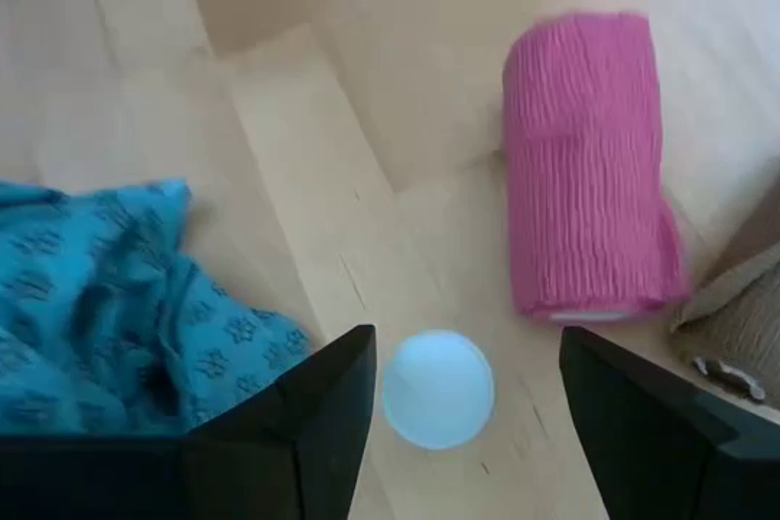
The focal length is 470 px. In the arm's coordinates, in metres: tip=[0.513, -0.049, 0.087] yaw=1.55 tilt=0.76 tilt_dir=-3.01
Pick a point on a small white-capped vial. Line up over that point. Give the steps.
Small white-capped vial: pixel (439, 389)
Spot straight below the gripper: (465, 345)
Gap right in the picture ~ -0.006 m
Gap up in the picture ~ -0.010 m
Picture right, in the arm's axes = (cos(yaw), sin(yaw)) = (cos(1.55), sin(1.55)) = (0.021, 1.000)
Picture up, in the arm's axes = (-sin(yaw), cos(yaw)) = (-1.000, 0.021)
Move = gap right * picture right + gap up * picture up = -0.006 * (0.021, 1.000) + (-0.010) * (-1.000, 0.021) = (0.010, -0.006) m
Goal = tip + move = (0.513, -0.049) + (0.010, -0.006) = (0.523, -0.055) m
Distance to move = sqrt(0.010**2 + (-0.006)**2) = 0.012 m
Already lined up (within 0.02 m)? 0.012 < 0.02, so yes
